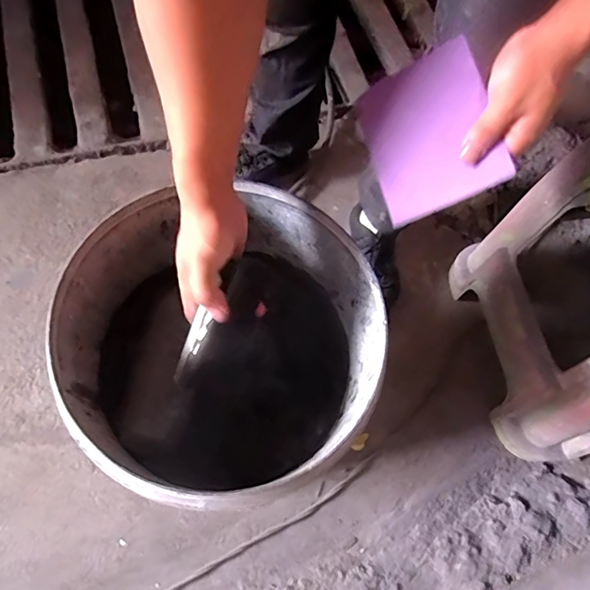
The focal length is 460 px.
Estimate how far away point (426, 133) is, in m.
0.419
